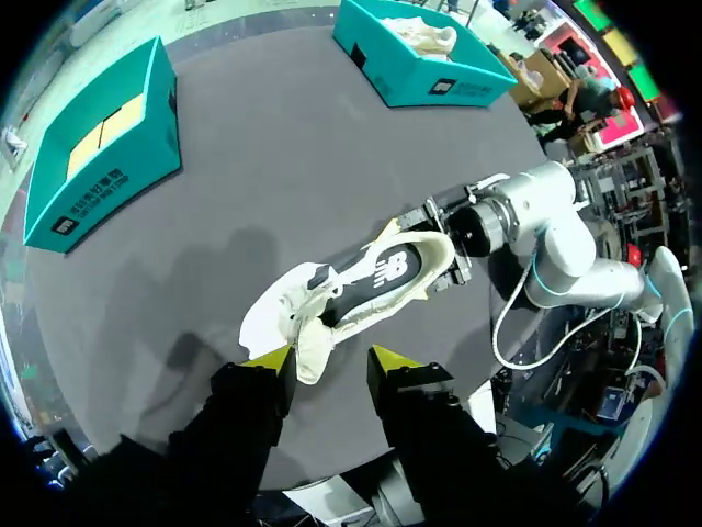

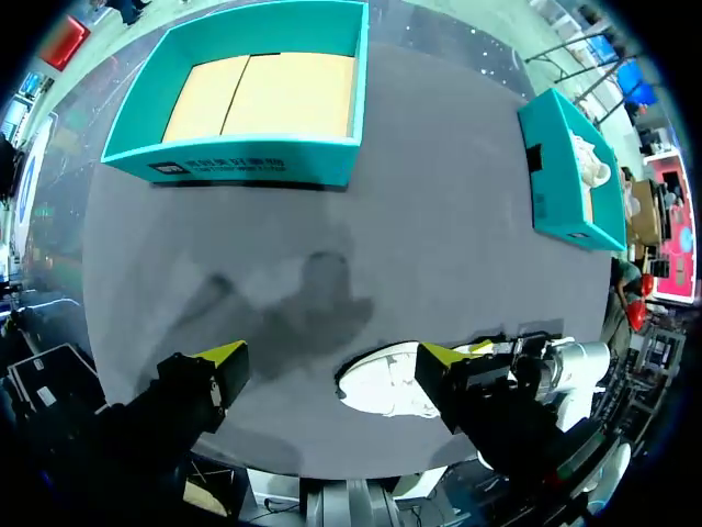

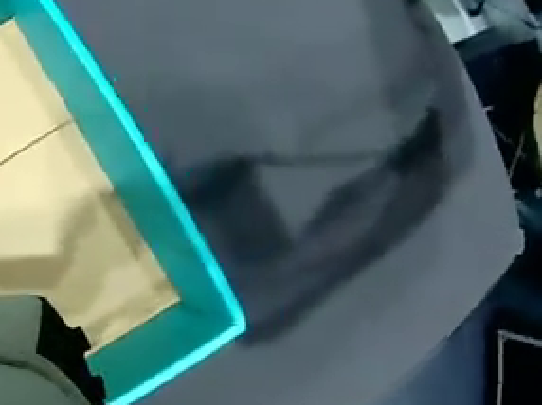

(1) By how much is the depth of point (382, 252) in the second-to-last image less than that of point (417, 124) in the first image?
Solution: 0.052 m
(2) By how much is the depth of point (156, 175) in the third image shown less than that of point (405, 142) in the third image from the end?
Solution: 0.127 m
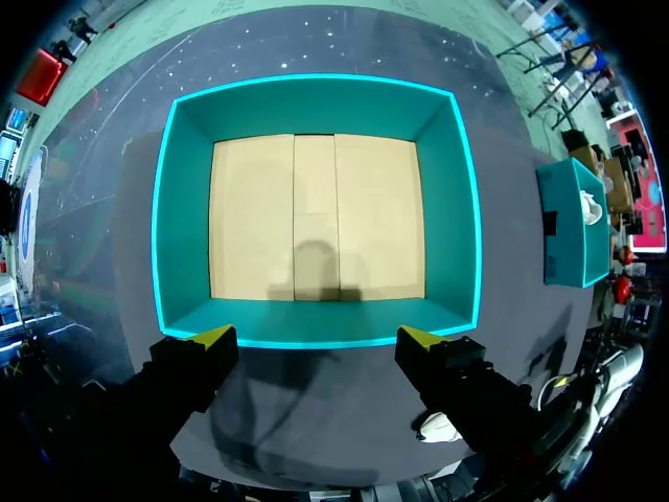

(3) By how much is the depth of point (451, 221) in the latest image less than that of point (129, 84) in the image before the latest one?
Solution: 0.133 m
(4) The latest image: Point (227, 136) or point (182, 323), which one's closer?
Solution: Point (182, 323)
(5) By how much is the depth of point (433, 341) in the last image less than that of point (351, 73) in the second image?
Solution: 0.236 m
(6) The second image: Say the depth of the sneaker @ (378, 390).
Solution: 0.291 m
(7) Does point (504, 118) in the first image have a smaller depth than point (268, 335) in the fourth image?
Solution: No
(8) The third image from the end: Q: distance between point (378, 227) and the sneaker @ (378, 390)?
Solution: 0.237 m
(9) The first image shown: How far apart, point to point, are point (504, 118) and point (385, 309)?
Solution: 0.709 m
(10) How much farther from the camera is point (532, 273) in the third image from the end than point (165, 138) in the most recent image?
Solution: 0.178 m
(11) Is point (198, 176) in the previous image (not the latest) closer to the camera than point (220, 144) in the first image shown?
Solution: No
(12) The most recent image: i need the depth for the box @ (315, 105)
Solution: 0.252 m
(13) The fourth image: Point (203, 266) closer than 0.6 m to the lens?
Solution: Yes
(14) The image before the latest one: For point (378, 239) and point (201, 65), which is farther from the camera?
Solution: Point (378, 239)
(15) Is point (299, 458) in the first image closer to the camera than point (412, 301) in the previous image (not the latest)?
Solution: Yes
